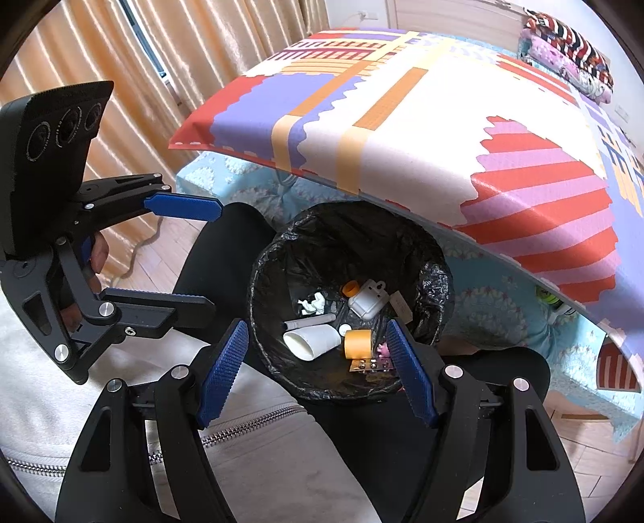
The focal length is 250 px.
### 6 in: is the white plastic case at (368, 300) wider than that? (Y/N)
N

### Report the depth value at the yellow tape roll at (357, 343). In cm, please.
Somewhere near 36 cm.

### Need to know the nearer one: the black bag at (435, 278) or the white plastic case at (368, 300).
That would be the black bag.

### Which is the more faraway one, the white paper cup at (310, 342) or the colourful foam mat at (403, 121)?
The white paper cup is more distant.

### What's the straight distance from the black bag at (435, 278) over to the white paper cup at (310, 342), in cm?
Roughly 19 cm in a straight line.

